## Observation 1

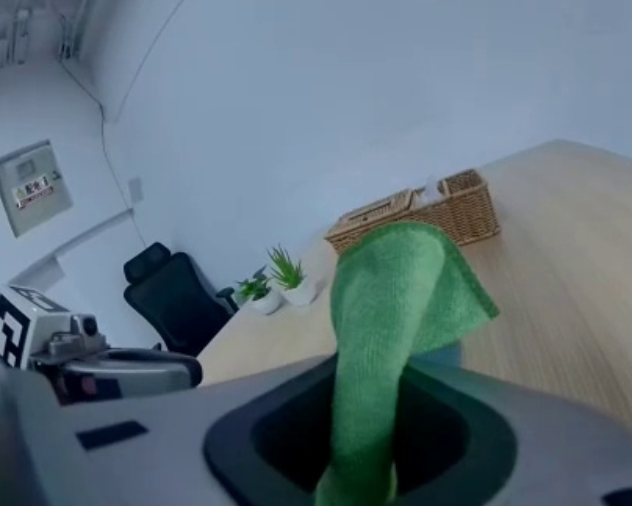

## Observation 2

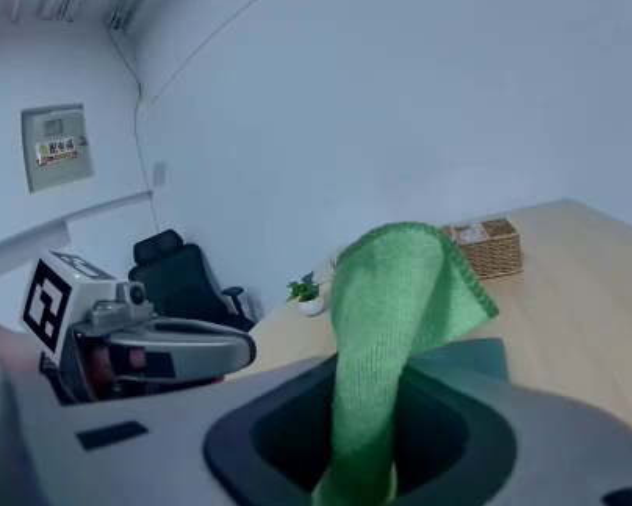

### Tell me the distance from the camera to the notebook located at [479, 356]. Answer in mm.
253

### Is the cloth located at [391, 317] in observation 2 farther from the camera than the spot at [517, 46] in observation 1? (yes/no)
No.

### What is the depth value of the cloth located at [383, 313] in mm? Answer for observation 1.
86

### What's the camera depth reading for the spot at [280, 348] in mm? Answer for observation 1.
389

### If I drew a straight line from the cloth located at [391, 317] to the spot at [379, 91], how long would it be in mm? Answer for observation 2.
1039

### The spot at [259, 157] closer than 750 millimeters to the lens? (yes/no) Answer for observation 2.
No.

